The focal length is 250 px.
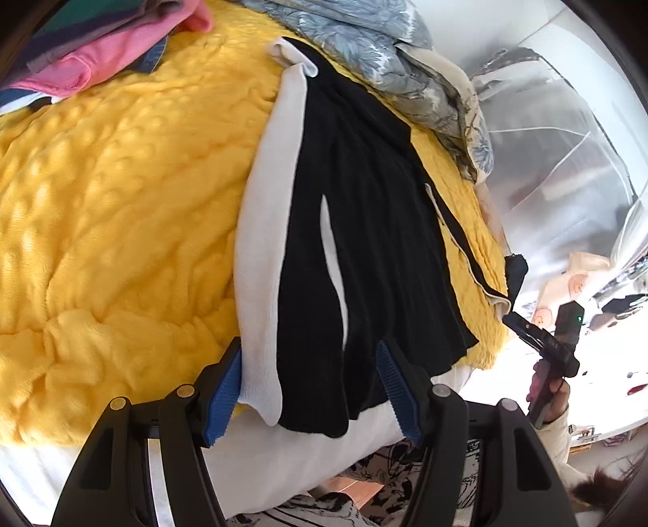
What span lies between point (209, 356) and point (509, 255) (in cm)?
101.0

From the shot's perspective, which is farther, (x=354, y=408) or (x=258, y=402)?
(x=354, y=408)

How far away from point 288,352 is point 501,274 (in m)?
0.773

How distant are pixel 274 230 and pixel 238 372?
0.080m

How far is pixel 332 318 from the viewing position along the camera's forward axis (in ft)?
0.485

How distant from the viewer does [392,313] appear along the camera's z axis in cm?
20.2

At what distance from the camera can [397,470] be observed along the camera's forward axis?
296mm

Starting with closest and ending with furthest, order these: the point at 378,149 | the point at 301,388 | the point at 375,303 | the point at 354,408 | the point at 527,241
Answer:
1. the point at 301,388
2. the point at 354,408
3. the point at 375,303
4. the point at 378,149
5. the point at 527,241

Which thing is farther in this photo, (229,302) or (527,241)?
(527,241)

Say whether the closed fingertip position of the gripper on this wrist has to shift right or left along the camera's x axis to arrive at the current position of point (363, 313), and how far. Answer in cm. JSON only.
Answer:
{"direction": "right", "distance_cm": 3.4}

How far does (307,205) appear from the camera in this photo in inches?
6.72

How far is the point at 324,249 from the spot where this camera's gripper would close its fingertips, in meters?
0.065

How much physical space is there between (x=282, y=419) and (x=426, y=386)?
0.278ft

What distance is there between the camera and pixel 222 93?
0.162 meters

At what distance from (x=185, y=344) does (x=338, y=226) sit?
141 millimetres

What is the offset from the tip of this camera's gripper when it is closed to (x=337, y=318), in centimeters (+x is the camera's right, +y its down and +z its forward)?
(1.3, -1.1, 1.9)

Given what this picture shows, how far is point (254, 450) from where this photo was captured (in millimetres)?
116

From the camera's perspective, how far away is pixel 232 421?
11.3 cm

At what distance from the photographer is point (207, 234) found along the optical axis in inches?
5.20

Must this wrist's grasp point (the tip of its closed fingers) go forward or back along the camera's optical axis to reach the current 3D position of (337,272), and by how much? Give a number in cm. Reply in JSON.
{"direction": "forward", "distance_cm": 3.6}

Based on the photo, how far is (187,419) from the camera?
60 mm

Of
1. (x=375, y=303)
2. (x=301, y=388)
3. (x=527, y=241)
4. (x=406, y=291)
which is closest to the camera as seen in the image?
(x=301, y=388)

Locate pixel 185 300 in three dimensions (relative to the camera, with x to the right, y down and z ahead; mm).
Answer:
(-66, 11, 114)

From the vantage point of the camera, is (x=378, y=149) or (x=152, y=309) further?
(x=378, y=149)

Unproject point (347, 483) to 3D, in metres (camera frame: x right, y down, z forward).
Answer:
(0.094, 0.605, 0.547)

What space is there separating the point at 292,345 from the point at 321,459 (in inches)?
3.67

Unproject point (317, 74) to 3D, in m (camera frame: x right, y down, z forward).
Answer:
(0.003, -0.275, 0.251)
